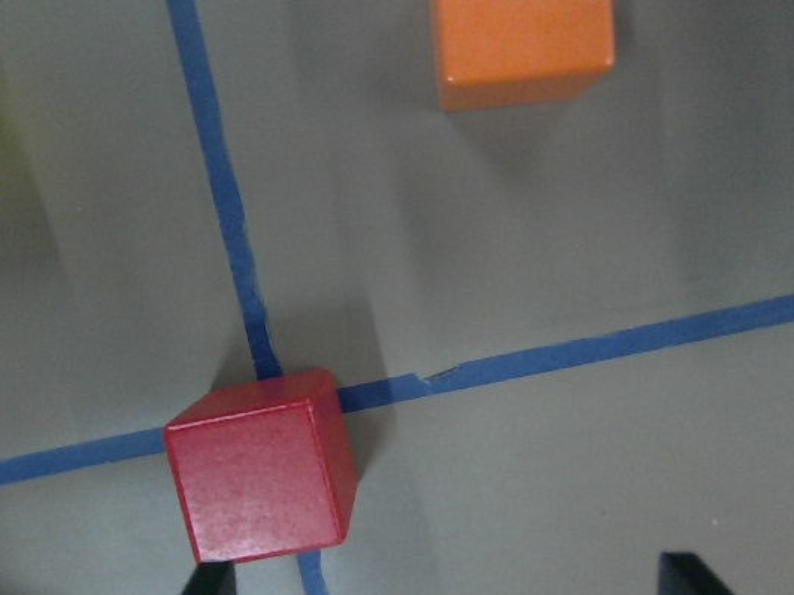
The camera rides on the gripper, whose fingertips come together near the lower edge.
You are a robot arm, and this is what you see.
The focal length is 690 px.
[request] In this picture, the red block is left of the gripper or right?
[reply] left
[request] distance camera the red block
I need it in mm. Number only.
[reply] 217
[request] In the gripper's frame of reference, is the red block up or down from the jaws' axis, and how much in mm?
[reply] up: 11
